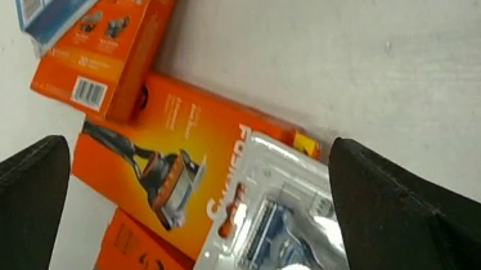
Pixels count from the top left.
The blister pack at (272, 264) sits 6 inches from the gripper's fingertips.
